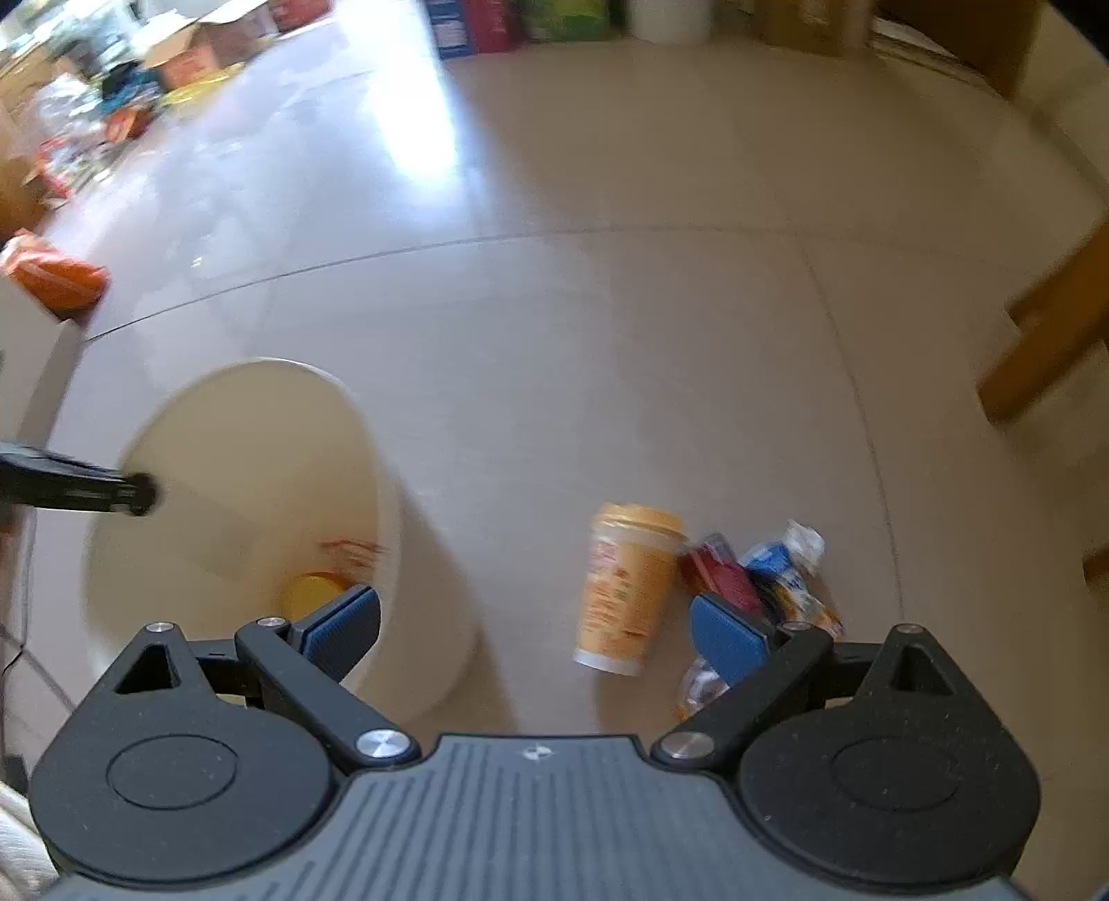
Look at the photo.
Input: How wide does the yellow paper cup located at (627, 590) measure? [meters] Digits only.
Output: 0.074
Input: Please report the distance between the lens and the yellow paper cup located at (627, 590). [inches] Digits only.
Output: 16.1
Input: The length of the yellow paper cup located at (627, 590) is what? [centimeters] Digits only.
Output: 14.1
